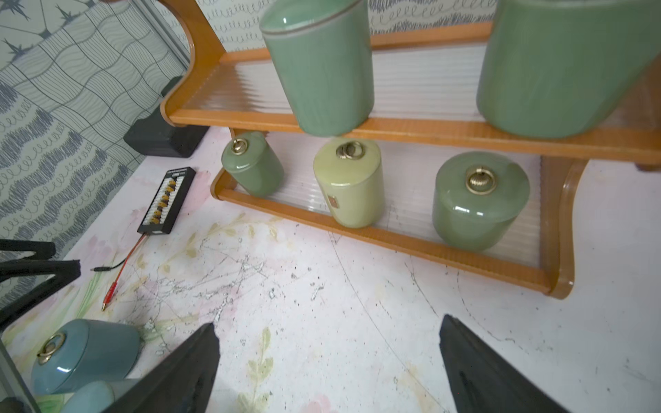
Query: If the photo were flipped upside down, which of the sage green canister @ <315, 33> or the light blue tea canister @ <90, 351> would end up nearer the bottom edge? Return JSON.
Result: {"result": "the sage green canister"}
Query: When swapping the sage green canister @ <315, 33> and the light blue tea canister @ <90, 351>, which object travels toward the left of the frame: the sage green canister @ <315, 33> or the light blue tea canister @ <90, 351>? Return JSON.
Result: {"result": "the sage green canister"}
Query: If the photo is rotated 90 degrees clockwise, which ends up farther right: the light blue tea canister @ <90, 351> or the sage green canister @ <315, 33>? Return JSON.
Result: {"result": "the sage green canister"}
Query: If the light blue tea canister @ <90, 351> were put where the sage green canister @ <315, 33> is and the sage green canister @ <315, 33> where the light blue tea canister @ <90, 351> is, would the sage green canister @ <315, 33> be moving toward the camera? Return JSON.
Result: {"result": "no"}
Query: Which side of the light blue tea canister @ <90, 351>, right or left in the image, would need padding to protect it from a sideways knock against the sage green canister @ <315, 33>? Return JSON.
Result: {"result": "right"}
